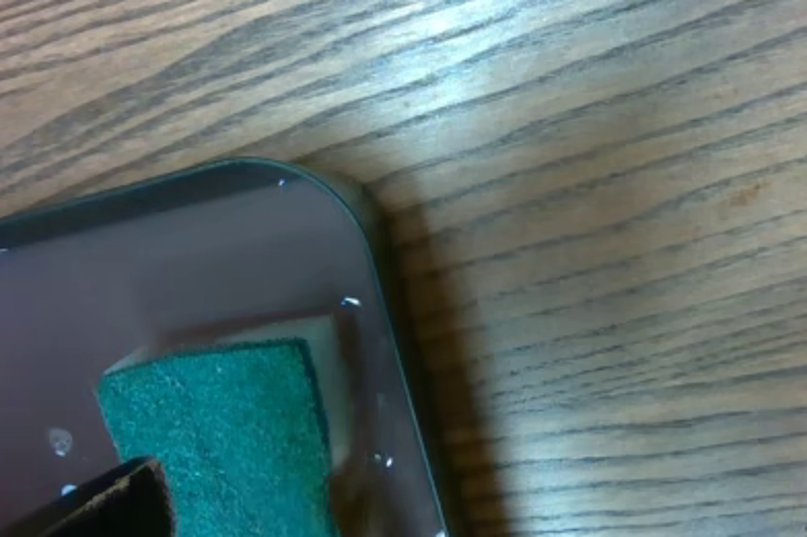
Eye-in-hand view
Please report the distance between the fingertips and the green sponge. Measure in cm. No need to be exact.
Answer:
9 cm, roughly.
